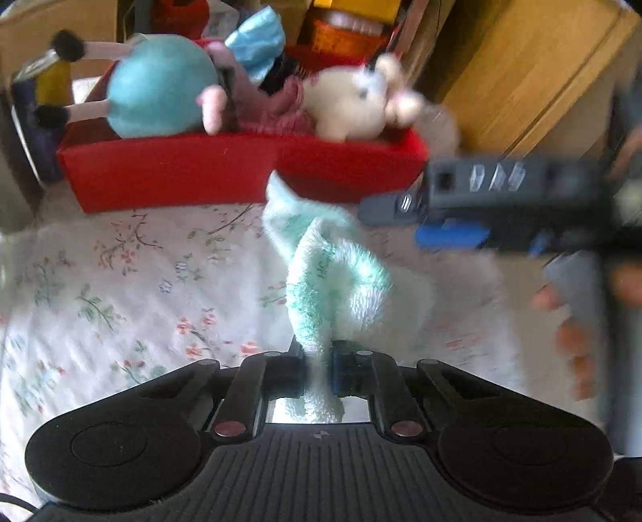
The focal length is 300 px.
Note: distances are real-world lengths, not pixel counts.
How long would a straight line from the spot at (x=415, y=98) to the spot at (x=183, y=167) be? Reply in plain English.
From the spot at (x=415, y=98) to the spot at (x=183, y=167) it is 18.4 cm.
Need depth of the spot at (x=135, y=331) from the camera. Reply in plain English.
The z-distance from the camera to the spot at (x=135, y=331) is 15.8 cm.
What's the depth to the spot at (x=265, y=200)? Reply in plain English.
The spot at (x=265, y=200) appears at a camera distance of 22.9 cm.
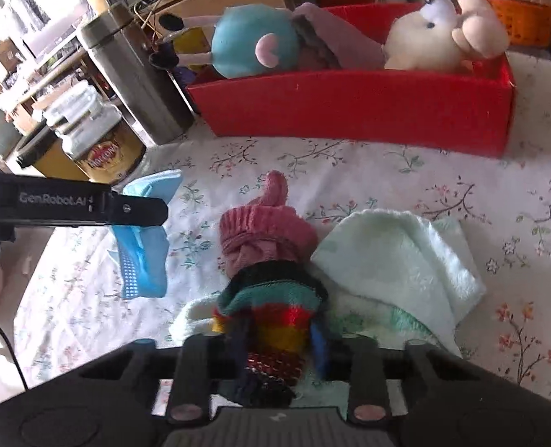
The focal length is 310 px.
How long would a straight line from the spot at (x=187, y=199) to the spot at (x=166, y=165) be? Reply in plain English.
From the spot at (x=187, y=199) to the spot at (x=166, y=165) it is 7.4 cm.
Need depth of the spot at (x=166, y=165) from the camera. Reply in plain English.
The z-distance from the camera to the spot at (x=166, y=165) is 33.0 cm.
What's the depth to the spot at (x=212, y=346)? Reply in plain English.
The spot at (x=212, y=346) appears at a camera distance of 8.5 cm.
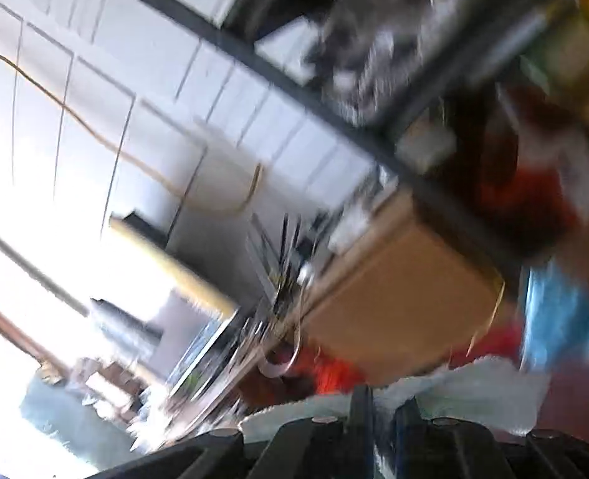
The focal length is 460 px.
How long would a straight line from the spot at (x=307, y=318) to the spot at (x=337, y=14) be? Reply in plain English.
From the spot at (x=307, y=318) to the spot at (x=337, y=14) it is 59.5 cm.
Need depth of the spot at (x=156, y=21) from the camera. Reply in plain English.
The z-distance from the camera to the spot at (x=156, y=21) is 101.2 cm.
What's the depth to the spot at (x=268, y=116)? Reply in plain English.
The spot at (x=268, y=116) appears at a camera distance of 107.7 cm.
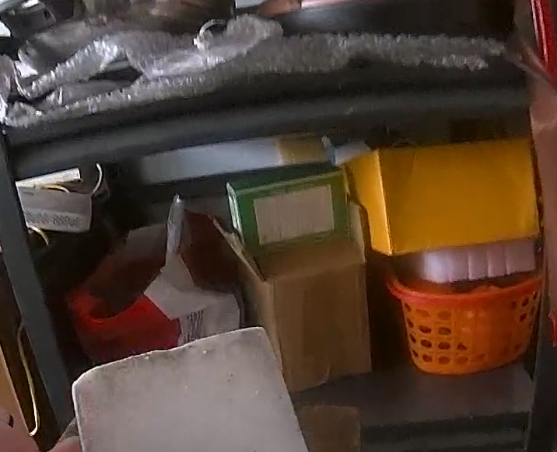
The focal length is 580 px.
How long would a straight line from the spot at (x=318, y=69) to the spot at (x=522, y=246) be? Reply in plain English.
From the spot at (x=318, y=69) to the spot at (x=522, y=246) it is 35.2 cm.
Need depth of the spot at (x=180, y=442) from the camera. Reply in plain English.
The z-distance from the camera to the spot at (x=180, y=442) is 12.3 cm.
What's the depth to the spot at (x=522, y=246)? Reply in plain English.
The spot at (x=522, y=246) appears at a camera distance of 67.7 cm.
